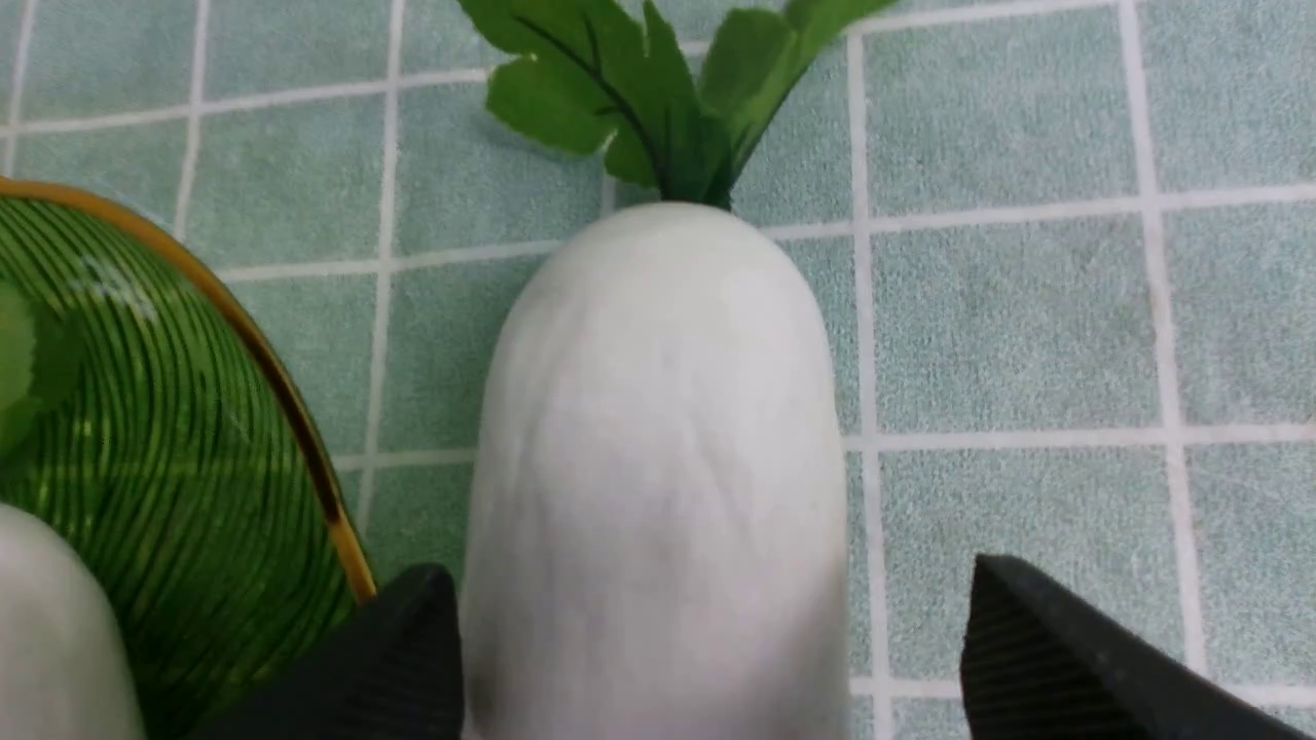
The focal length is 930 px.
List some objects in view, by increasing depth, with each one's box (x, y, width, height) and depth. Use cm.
- white radish: [462, 202, 386, 538]; 11.2 cm
- white radish: [0, 504, 145, 236]; 13.9 cm

